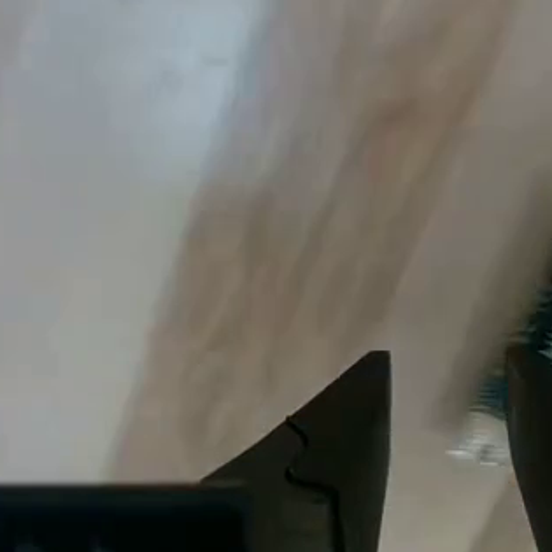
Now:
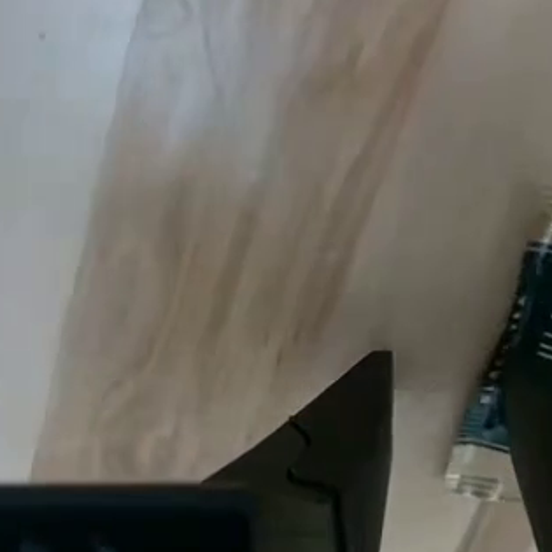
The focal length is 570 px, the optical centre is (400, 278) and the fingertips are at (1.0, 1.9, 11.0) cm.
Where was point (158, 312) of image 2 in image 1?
[236, 304]
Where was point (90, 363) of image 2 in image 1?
[174, 349]
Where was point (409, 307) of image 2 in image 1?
[452, 292]
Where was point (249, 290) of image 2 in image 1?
[316, 285]
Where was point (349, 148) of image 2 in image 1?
[410, 166]
